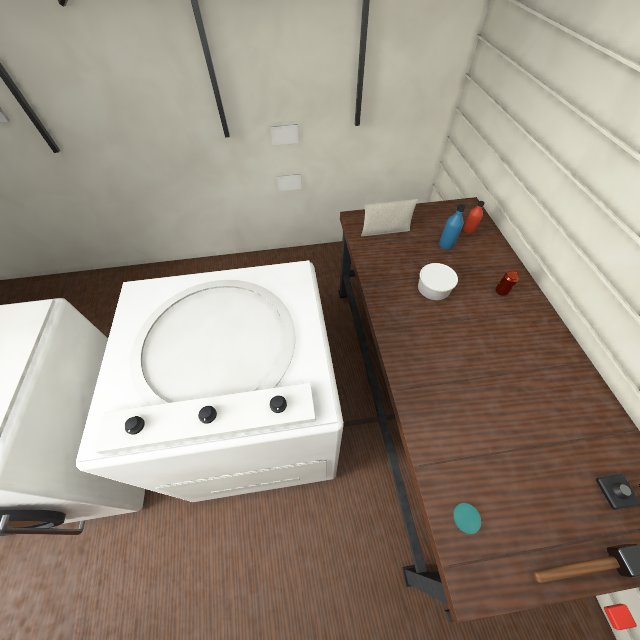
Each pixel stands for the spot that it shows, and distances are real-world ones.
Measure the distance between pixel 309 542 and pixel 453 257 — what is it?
68.31 inches

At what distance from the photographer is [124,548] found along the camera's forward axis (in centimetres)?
171.0

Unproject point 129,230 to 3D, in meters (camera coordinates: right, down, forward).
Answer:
(-1.541, -0.724, 2.599)

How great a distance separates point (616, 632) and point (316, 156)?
3.084m

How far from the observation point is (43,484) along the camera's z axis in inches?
46.14

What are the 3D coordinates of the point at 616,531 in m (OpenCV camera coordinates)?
(0.989, 0.706, 1.072)

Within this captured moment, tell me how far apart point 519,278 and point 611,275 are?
1.426ft

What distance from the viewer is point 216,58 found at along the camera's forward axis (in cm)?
178.7

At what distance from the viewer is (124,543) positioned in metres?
1.722

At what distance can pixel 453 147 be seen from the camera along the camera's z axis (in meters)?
2.306

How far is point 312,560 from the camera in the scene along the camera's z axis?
1.667 m

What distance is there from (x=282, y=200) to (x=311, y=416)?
2040 millimetres

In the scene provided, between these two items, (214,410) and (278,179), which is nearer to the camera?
(214,410)

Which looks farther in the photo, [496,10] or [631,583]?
[496,10]

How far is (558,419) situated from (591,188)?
95.3 cm

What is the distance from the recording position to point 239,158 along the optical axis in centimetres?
225.5

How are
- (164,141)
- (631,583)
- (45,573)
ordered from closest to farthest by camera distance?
(631,583) → (45,573) → (164,141)

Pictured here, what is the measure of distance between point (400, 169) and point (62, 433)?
8.616 ft

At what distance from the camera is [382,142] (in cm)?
231.0

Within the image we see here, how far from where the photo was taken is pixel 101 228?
254.7 cm

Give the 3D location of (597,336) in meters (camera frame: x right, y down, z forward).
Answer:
(1.181, 0.070, 1.368)

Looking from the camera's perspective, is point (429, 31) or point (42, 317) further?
point (429, 31)

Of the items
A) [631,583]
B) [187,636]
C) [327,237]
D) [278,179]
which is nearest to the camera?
[631,583]
